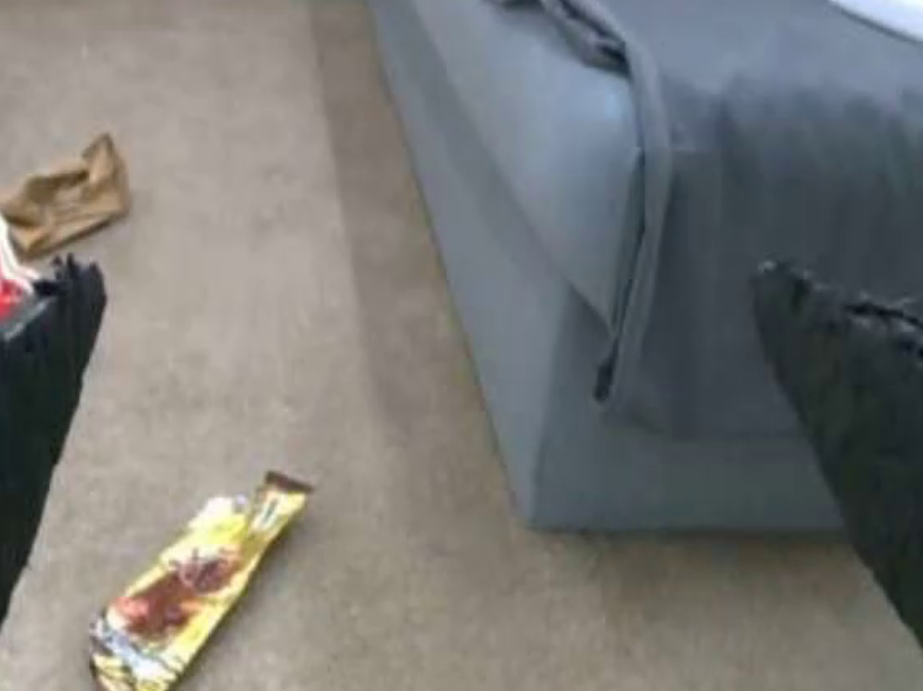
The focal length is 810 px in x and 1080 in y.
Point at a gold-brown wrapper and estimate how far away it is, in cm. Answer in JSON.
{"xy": [189, 597], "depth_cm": 58.8}
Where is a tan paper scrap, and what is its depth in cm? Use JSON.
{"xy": [62, 200], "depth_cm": 95.5}
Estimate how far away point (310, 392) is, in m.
0.80
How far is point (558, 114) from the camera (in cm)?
56.6
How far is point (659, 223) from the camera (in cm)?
49.0
